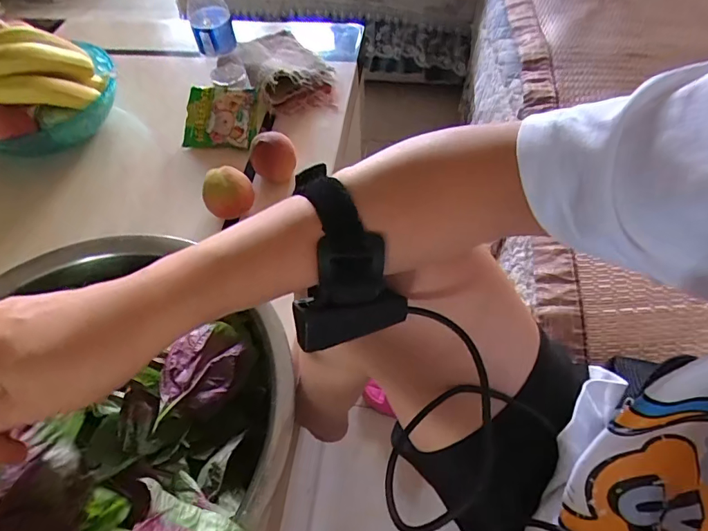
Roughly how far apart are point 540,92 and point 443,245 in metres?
0.56

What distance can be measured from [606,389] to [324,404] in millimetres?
293

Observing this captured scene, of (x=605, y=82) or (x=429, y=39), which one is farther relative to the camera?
(x=429, y=39)

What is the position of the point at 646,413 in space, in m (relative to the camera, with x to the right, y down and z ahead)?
(0.159, 0.080, 0.241)

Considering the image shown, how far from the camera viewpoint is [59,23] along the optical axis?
3.469 ft

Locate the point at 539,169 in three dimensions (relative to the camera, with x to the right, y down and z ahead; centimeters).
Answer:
(10.1, -5.3, 24.1)

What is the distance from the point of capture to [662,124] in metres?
0.21

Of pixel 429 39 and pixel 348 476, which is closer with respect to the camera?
pixel 348 476

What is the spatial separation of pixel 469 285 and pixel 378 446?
0.60 metres

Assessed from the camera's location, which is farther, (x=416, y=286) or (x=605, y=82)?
(x=605, y=82)

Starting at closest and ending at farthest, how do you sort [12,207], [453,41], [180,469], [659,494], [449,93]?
[659,494]
[180,469]
[12,207]
[453,41]
[449,93]

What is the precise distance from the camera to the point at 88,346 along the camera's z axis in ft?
0.64

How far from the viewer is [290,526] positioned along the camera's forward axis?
30.80 inches

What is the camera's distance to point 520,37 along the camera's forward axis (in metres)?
0.83

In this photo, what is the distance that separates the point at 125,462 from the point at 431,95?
4.579 feet

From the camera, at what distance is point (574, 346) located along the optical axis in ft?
1.72

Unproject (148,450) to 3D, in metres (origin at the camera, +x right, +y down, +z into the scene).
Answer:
(-0.174, 0.157, 0.375)

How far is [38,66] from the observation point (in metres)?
0.66

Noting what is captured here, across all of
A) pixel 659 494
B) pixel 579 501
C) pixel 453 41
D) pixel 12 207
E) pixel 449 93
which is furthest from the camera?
pixel 449 93

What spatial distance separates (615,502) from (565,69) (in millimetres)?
696

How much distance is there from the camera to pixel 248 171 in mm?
684

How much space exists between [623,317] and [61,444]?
0.56 meters

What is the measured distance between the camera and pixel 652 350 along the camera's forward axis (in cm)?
50.2
